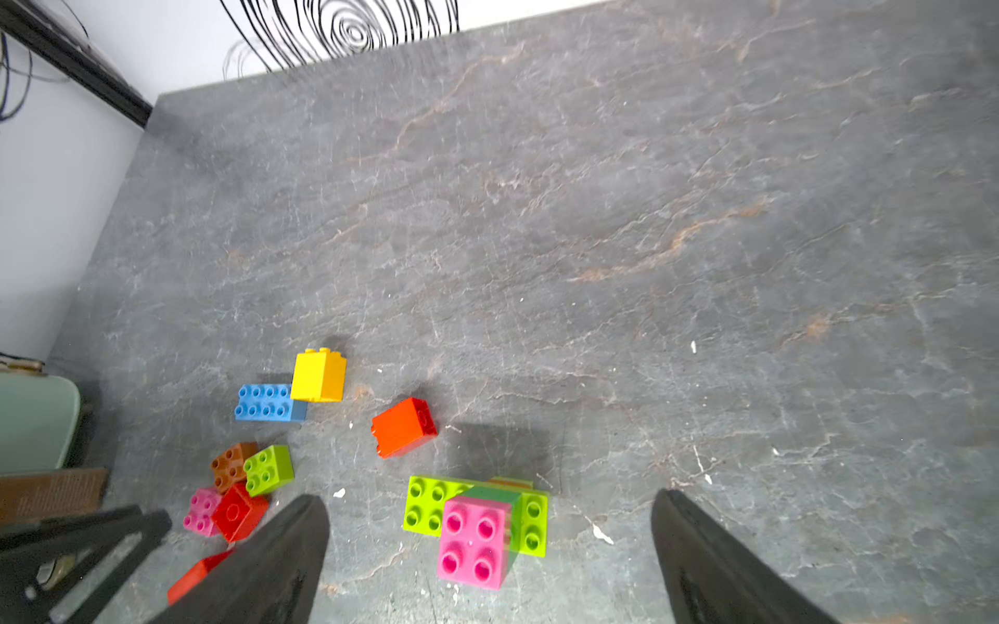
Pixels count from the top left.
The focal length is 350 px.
If the pink brick located at <473, 557> is nudged a bit to the right in the camera view, does the horizontal gap between it and the blue brick located at <265, 399> shrink?
no

Suppose the image were accidentally flipped horizontally. Would the pink brick located at <473, 557> then show up to the left or right of the blue brick located at <265, 399>?
left

Which border of the image, right or left, is farther from the yellow brick located at <320, 367>?
right

Assuming the pink brick located at <473, 557> and the blue brick located at <265, 399> were identical in real size, which would cover fewer pixels, the pink brick located at <473, 557> or the blue brick located at <265, 399>?
the blue brick

Which half of the photo would a careless crop have to discard to lose the yellow brick located at <320, 367>, left or right?
left

If the camera were focused on the yellow brick located at <320, 367>, would switching to the pink brick located at <473, 557> mean focusing farther away?
no

